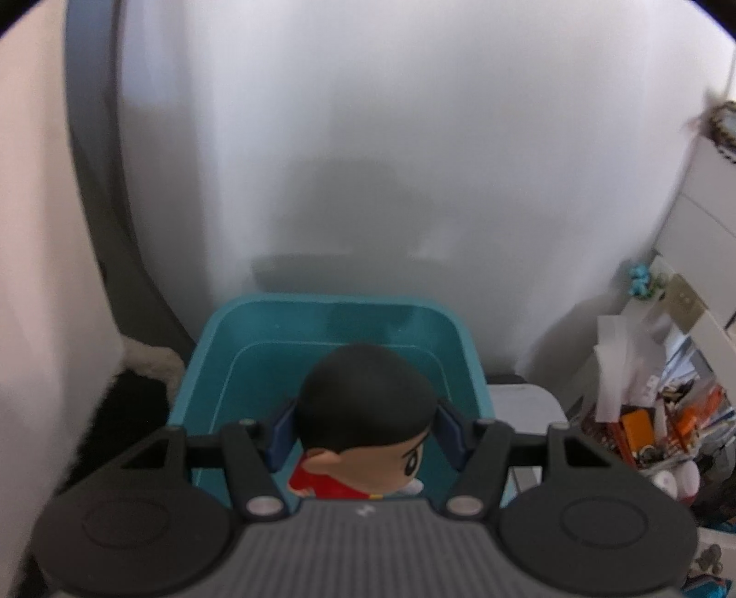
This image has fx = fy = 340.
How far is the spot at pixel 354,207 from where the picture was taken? Approx. 0.31 m
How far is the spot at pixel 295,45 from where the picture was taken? Approx. 0.20 m
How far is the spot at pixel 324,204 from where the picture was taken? Approx. 0.31 m
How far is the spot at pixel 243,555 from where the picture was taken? Approx. 0.05 m
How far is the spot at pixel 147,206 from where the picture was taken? Approx. 0.28 m
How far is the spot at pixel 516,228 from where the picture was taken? Approx. 0.33 m
